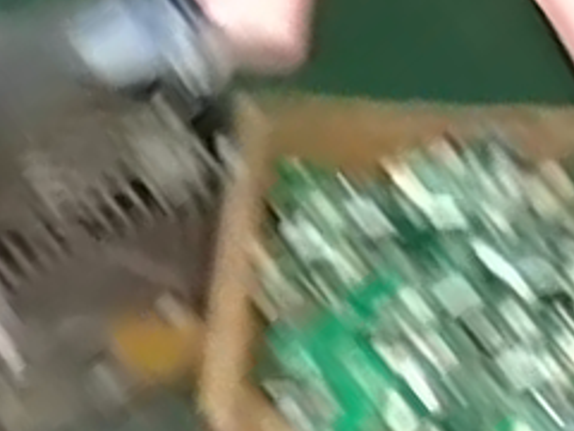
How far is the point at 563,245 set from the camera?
0.509m

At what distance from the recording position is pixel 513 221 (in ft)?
1.672

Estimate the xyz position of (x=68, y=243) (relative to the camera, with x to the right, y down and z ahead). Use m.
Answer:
(-0.072, 0.009, 0.474)

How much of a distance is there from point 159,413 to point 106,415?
1.8cm

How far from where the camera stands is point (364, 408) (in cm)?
46.9

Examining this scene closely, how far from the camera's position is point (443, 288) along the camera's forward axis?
1.623 ft

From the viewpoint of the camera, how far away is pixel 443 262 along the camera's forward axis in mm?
501

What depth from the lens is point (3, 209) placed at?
0.465m

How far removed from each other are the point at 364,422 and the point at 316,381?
0.026 m

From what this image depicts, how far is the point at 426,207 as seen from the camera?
511 millimetres

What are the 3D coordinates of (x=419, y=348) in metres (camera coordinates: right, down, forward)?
(0.044, 0.045, 0.484)

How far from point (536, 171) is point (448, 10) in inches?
6.09

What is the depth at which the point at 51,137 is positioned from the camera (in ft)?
1.503

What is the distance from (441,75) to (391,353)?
209 mm

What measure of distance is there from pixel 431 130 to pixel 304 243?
0.198ft

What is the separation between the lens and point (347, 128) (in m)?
0.525

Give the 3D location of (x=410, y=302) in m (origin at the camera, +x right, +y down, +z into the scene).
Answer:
(0.042, 0.030, 0.494)
